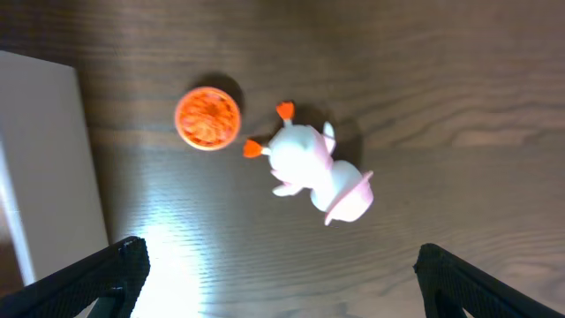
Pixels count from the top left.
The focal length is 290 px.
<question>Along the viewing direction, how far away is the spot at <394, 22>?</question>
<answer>27.7 cm</answer>
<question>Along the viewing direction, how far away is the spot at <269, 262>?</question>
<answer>29.9 cm</answer>
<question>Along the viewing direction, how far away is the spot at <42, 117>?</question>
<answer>18.2 cm</answer>
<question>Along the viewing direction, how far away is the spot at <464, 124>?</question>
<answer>31.6 cm</answer>
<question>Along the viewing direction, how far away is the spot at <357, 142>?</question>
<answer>29.4 cm</answer>
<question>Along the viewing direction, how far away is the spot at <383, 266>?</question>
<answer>33.1 cm</answer>
